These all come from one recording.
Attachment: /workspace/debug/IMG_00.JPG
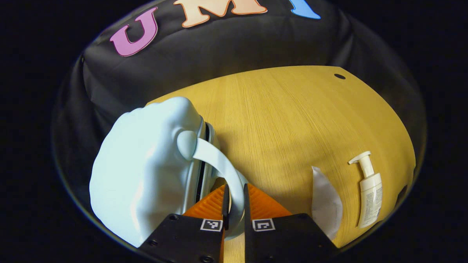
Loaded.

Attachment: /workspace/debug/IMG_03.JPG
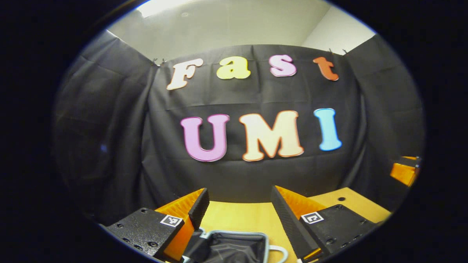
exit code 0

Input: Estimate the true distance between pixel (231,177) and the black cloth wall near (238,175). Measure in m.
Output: 0.05
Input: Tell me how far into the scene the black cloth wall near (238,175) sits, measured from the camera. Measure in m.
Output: 0.70
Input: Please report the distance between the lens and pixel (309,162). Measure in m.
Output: 0.63
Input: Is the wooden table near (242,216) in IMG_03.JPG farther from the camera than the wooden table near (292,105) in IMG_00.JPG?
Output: yes
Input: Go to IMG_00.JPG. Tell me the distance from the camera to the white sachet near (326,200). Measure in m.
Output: 0.12
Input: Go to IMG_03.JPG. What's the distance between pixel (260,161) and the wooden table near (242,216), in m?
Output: 0.38
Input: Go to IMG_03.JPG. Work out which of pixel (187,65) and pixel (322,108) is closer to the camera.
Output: pixel (322,108)
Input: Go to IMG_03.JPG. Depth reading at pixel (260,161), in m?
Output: 0.68
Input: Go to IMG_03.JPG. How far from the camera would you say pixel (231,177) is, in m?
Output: 0.71
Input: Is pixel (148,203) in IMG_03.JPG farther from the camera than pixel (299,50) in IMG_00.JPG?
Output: yes
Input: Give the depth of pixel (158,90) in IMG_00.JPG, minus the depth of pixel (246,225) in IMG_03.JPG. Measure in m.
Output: 0.10
